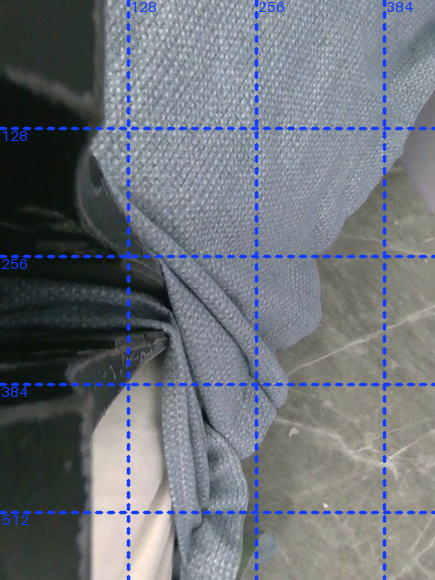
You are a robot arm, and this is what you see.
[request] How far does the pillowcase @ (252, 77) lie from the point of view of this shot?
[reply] 5.8 in
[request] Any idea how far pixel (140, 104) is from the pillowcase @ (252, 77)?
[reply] 1.8 in
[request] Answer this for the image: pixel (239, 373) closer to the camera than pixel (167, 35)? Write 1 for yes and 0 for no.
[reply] 0
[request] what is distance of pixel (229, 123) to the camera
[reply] 5.6 in
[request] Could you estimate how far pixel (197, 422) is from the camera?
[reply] 5.9 in
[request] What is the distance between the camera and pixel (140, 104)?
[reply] 5.0 in
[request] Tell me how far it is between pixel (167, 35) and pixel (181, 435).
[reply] 5.3 in
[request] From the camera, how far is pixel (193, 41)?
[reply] 5.3 in
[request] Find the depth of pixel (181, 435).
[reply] 5.5 in
